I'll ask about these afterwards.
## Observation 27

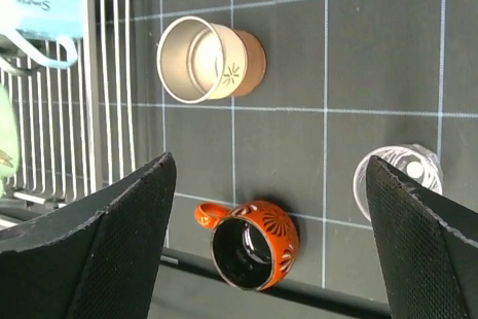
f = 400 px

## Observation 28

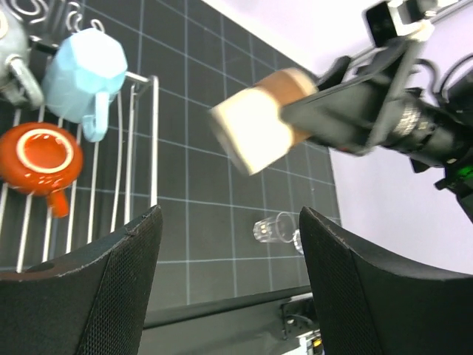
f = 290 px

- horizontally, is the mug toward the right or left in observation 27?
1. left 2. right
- 1.
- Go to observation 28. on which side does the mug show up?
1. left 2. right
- 1.
